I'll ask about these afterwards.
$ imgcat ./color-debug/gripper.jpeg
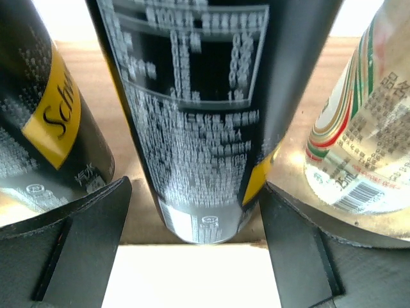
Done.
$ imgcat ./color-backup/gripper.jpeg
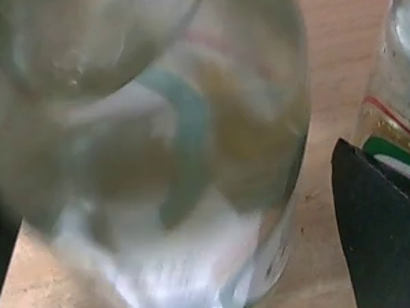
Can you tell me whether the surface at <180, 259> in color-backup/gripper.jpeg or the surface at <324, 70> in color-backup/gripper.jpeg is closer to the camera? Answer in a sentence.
In the comparison between the surface at <180, 259> in color-backup/gripper.jpeg and the surface at <324, 70> in color-backup/gripper.jpeg, the closer to the camera is the surface at <180, 259> in color-backup/gripper.jpeg.
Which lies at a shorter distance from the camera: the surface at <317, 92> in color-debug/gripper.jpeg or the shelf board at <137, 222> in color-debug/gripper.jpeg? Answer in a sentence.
Of the surface at <317, 92> in color-debug/gripper.jpeg and the shelf board at <137, 222> in color-debug/gripper.jpeg, nearest the camera position is the shelf board at <137, 222> in color-debug/gripper.jpeg.
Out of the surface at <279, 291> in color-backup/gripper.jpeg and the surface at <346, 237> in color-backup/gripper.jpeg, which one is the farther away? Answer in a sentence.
Given the surface at <279, 291> in color-backup/gripper.jpeg and the surface at <346, 237> in color-backup/gripper.jpeg, the farther one from the lens is the surface at <279, 291> in color-backup/gripper.jpeg.
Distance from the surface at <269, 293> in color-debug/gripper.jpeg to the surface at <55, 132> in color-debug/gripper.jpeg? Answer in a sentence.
The distance of the surface at <55, 132> in color-debug/gripper.jpeg from the surface at <269, 293> in color-debug/gripper.jpeg is about 12.3 centimetres.
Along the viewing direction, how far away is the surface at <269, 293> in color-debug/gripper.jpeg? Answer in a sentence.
The picture puts the surface at <269, 293> in color-debug/gripper.jpeg at a depth of 12.5 centimetres.
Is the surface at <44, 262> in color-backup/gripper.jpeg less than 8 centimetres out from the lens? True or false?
false
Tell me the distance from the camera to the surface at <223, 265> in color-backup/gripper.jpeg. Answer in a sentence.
The surface at <223, 265> in color-backup/gripper.jpeg has a depth from the camera of 12.3 centimetres.
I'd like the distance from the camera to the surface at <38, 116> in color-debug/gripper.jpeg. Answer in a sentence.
From the lens, the surface at <38, 116> in color-debug/gripper.jpeg is about 8.6 centimetres away.
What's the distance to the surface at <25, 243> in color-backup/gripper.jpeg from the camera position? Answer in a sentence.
The distance from the camera to the surface at <25, 243> in color-backup/gripper.jpeg comes out to 19.7 centimetres.
